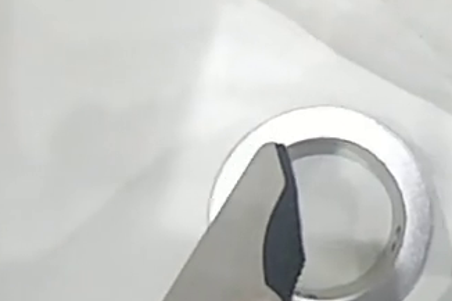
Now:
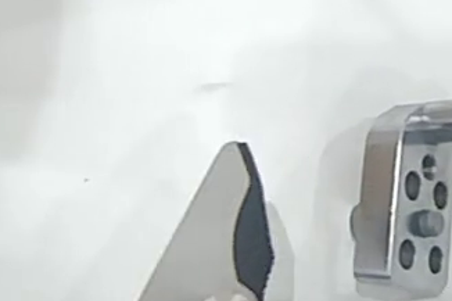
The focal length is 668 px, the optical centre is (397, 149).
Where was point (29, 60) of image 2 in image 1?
[95, 230]
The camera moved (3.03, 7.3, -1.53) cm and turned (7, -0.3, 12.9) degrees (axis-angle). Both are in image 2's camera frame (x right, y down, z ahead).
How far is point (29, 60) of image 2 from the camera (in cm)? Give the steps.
Same point in image 1: (95, 230)
Lens distortion: small
With the camera's turn undone = (95, 230) rotated by (-7, 0.3, -12.9) degrees = (126, 381)
Parallax in y = 381 - 60 = 321 px
Pixels from centre = 381 - 149 = 232 px
Depth = (focal length * move down - pixels from centre * move ahead) / parallax = (668 * 7.3 - 232 * (-1.53)) / 321 = (4876.4 - (-354.96)) / 321 = 5231.36 / 321 = 16.3 cm
